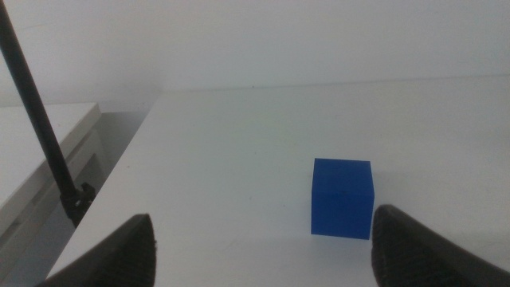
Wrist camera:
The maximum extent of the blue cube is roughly 7.1 cm.
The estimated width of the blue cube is 5.0 cm.
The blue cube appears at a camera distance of 30.2 cm.
